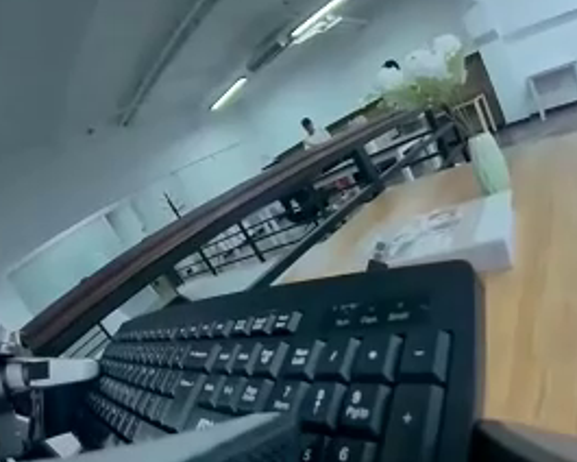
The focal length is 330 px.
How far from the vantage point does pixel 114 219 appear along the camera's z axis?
5383mm

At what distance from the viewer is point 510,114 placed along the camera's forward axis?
173.63 inches

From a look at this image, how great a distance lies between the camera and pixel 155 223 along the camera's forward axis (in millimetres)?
5665

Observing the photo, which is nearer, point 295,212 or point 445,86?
point 445,86

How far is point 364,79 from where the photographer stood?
576.0 centimetres

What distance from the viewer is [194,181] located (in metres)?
6.103

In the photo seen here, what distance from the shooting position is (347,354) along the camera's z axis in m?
0.115

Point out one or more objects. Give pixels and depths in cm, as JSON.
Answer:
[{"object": "keyboard", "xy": [323, 345], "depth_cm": 12.4}]

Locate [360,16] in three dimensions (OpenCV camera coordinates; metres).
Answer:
(1.091, -3.926, 5.369)

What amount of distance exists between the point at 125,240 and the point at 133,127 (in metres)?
1.985

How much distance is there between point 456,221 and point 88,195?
19.326 feet

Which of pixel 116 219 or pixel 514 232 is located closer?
pixel 514 232

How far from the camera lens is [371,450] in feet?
0.299

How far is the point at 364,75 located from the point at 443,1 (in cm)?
190.2

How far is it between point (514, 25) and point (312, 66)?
3.719m

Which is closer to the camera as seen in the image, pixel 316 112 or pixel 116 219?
pixel 116 219

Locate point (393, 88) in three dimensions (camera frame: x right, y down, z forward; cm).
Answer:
(16.3, -24.1, 50.7)

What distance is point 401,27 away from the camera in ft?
16.446
